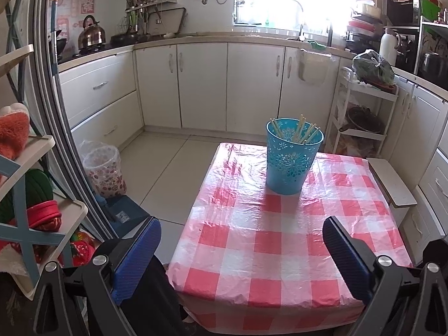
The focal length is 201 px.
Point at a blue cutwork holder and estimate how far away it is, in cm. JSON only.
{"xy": [291, 156], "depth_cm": 41.9}
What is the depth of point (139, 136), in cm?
156.7
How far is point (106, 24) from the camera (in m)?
1.262
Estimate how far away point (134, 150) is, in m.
1.400
